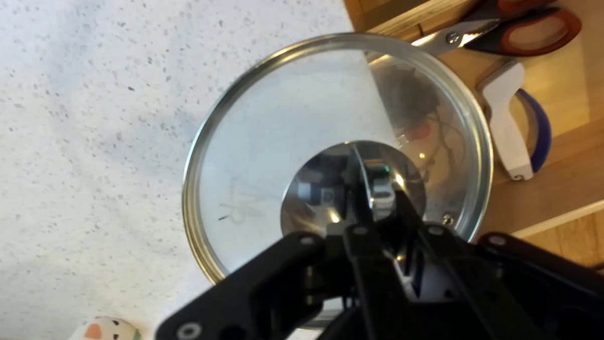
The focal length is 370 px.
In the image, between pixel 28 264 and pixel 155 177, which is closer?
pixel 155 177

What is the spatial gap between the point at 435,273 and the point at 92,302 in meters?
0.328

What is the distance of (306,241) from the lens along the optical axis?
118 millimetres

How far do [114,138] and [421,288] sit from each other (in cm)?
23.1

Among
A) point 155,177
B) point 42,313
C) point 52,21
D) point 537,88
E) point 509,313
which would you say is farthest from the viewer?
point 537,88

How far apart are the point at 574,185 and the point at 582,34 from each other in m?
0.162

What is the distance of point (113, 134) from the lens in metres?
0.261

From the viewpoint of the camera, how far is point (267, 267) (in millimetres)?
105

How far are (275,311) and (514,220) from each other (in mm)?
393

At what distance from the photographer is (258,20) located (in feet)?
0.754

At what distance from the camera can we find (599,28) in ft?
1.234

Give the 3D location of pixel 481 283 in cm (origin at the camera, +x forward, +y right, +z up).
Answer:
(9.2, 4.5, -2.9)

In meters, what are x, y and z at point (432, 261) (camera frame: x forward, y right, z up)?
(0.108, 0.039, -0.027)

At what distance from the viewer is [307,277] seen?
0.116 m

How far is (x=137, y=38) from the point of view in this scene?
0.235m

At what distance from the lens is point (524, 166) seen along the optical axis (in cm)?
42.8

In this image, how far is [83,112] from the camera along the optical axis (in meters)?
0.255

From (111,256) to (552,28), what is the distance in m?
0.463

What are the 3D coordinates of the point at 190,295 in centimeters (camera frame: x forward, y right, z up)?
(32.6, -9.9, -11.2)

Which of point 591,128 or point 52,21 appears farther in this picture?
point 591,128

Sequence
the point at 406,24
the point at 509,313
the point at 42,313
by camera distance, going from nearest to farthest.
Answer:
the point at 509,313
the point at 406,24
the point at 42,313

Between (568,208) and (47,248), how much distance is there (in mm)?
503

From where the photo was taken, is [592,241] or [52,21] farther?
[592,241]
